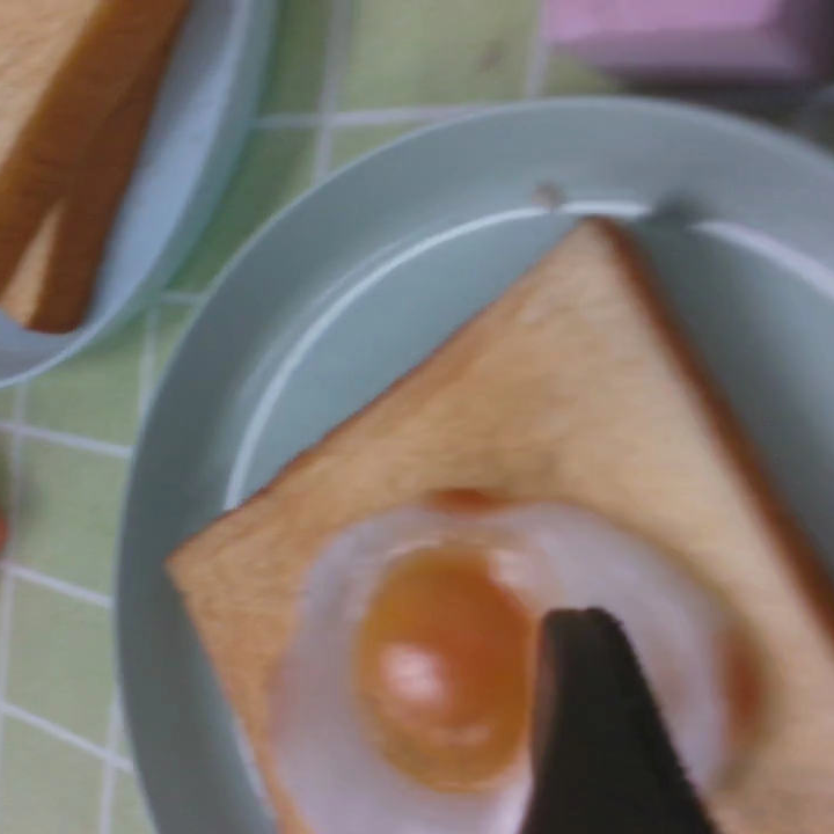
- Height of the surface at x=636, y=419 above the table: 2 cm
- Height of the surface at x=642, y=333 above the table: 2 cm
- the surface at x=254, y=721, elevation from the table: 2 cm
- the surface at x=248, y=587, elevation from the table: 2 cm
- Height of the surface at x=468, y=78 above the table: 0 cm
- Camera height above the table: 18 cm
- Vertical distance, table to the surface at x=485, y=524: 2 cm
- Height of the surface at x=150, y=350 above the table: 0 cm
